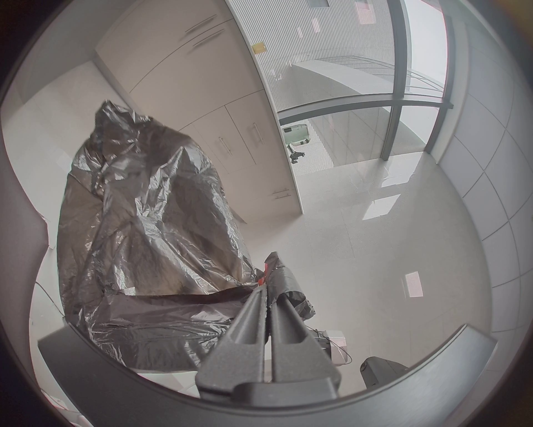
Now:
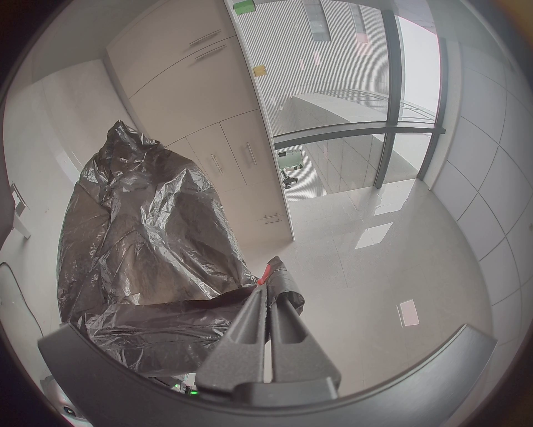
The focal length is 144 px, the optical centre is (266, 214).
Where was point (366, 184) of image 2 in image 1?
[373, 155]
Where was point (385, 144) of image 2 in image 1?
[392, 116]
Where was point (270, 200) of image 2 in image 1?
[279, 176]
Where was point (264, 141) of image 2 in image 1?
[270, 120]
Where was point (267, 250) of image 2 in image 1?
[277, 224]
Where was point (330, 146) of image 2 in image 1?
[336, 118]
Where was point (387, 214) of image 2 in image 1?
[394, 186]
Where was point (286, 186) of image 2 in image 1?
[293, 161]
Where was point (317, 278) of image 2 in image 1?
[326, 248]
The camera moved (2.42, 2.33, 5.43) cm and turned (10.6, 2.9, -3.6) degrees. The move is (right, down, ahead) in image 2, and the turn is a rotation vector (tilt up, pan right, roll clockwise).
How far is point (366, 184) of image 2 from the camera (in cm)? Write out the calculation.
Same point in image 1: (373, 155)
Lens distortion: too large to triangulate
Depth ≈ 168.3 cm
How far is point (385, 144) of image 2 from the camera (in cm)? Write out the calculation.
Same point in image 1: (392, 116)
Lens distortion: too large to triangulate
Depth ≈ 122.4 cm
